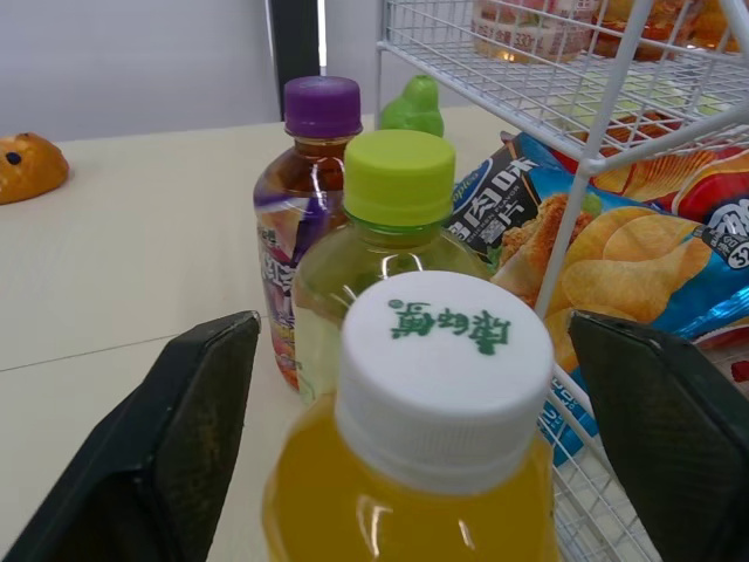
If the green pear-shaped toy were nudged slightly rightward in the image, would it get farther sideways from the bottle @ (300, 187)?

Yes.

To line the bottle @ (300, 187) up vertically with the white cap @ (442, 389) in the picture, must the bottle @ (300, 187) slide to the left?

No.

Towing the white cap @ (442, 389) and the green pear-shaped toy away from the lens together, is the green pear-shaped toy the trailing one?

No.

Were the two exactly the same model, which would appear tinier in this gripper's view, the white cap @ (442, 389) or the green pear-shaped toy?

The green pear-shaped toy.

